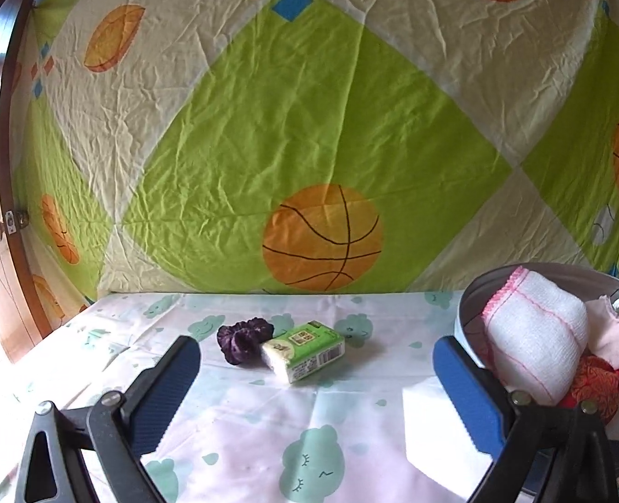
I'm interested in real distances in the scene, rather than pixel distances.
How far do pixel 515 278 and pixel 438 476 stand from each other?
0.16 meters

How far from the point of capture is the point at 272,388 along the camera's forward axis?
231 mm

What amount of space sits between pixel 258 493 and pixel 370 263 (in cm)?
28.5

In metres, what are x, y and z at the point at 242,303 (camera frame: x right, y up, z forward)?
(-0.097, -0.074, 0.391)

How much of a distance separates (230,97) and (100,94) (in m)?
0.25

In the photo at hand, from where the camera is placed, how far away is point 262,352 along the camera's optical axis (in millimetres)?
254

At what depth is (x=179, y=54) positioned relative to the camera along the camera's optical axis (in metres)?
0.27

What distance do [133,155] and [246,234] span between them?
20.7 centimetres

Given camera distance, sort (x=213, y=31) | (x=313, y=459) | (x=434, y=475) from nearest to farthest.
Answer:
(x=434, y=475) → (x=313, y=459) → (x=213, y=31)

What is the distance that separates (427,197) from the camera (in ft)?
0.97

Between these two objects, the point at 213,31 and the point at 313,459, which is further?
the point at 213,31

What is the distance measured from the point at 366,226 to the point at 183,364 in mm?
265

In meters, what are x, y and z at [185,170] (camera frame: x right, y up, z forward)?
(-0.157, 0.103, 0.320)

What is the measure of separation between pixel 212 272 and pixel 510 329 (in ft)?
1.18

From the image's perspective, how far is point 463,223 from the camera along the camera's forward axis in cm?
31.5

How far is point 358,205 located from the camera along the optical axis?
307 millimetres

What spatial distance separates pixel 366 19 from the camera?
0.23 metres

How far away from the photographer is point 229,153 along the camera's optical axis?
0.30 metres

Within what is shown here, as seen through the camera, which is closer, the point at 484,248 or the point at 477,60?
the point at 477,60

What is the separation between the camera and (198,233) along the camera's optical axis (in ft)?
1.15

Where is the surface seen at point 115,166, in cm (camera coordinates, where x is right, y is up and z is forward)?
(-29.0, 12.9, 33.4)

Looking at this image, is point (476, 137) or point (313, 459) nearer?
point (313, 459)

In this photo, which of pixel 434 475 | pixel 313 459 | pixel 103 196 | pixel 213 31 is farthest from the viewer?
pixel 103 196
